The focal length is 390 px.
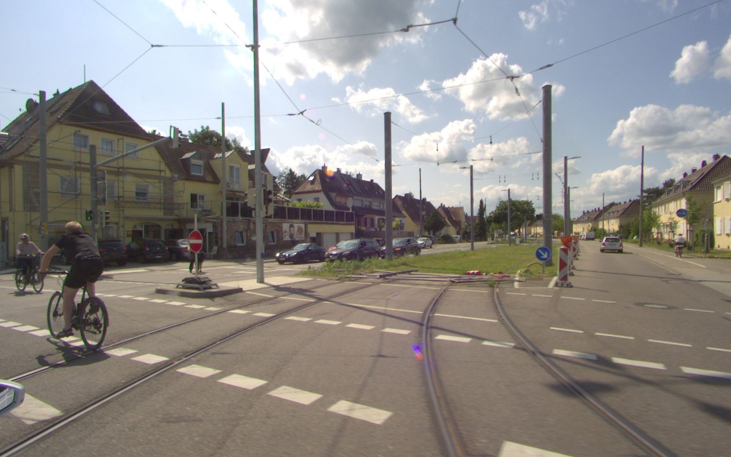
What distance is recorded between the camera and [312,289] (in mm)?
11797

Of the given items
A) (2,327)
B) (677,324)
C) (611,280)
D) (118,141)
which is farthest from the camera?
(118,141)

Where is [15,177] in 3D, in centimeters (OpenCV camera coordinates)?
(-2121, -297, 2370)

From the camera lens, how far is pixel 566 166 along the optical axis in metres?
36.1

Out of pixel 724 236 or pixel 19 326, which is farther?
pixel 724 236

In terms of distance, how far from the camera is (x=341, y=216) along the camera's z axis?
42745 millimetres

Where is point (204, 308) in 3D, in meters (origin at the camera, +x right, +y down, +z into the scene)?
(-3.47, 1.67, 8.35)

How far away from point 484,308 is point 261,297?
5557 millimetres

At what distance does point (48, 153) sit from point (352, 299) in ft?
80.6

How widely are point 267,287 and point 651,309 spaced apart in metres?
10.1

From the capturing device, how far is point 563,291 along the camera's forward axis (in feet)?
36.1

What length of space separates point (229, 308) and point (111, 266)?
10.6ft

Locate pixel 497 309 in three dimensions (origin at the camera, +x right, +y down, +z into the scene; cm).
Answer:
(292, 172, 854)

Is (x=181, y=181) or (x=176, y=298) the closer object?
(x=176, y=298)

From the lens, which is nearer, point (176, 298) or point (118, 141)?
point (176, 298)

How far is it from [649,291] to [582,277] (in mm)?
3424

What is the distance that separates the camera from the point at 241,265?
75.8 ft

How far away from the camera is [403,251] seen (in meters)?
28.3

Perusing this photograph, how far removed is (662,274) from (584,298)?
35.0ft

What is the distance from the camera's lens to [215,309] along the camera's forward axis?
8.33m

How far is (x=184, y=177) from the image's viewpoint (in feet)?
104

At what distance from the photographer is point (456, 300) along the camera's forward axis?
9638 mm

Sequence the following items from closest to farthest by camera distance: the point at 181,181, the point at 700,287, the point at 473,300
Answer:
the point at 473,300, the point at 700,287, the point at 181,181
